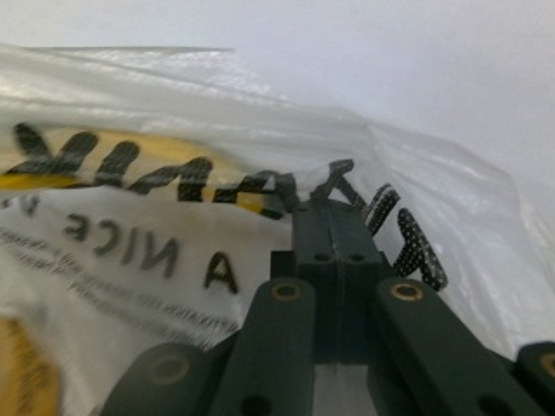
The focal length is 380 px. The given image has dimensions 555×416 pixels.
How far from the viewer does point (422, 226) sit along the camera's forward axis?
4.03 inches

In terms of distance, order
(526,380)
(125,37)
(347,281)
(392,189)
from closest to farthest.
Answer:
(526,380)
(347,281)
(392,189)
(125,37)

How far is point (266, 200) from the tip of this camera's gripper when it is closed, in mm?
19

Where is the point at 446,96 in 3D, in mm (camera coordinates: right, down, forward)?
(61, -40, 134)

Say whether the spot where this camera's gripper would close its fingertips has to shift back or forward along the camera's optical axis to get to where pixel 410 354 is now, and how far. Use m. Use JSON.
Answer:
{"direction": "back", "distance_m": 0.056}

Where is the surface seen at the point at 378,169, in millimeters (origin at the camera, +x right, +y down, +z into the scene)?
(32, -12, 117)

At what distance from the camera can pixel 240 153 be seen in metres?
0.134

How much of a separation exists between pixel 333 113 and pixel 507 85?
0.207 ft

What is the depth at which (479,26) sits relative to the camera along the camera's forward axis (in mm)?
144

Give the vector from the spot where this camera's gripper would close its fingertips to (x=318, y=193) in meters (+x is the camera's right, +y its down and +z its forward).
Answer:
(0.001, -0.011, 0.006)

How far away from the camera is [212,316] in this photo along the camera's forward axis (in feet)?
0.363

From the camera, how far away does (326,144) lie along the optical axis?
0.128 meters

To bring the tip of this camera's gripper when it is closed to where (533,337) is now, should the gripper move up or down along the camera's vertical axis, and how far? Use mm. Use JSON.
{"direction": "down", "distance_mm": 23}

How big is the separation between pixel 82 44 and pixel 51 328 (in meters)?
0.146

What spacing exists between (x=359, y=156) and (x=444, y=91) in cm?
4.5

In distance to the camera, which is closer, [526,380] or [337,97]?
[526,380]

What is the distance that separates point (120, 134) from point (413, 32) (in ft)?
0.405

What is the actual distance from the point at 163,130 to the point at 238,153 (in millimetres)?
35

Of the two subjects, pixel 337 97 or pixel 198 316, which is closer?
pixel 198 316

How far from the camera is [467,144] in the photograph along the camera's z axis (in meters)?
0.114

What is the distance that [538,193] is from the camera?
11.2 cm

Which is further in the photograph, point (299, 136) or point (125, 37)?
point (125, 37)

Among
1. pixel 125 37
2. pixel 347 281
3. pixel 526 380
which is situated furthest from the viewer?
pixel 125 37

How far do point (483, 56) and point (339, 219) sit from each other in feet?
0.308

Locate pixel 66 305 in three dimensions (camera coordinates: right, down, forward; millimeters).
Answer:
(-65, 30, 118)

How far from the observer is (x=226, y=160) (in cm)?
13.2

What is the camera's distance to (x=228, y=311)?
0.110 meters
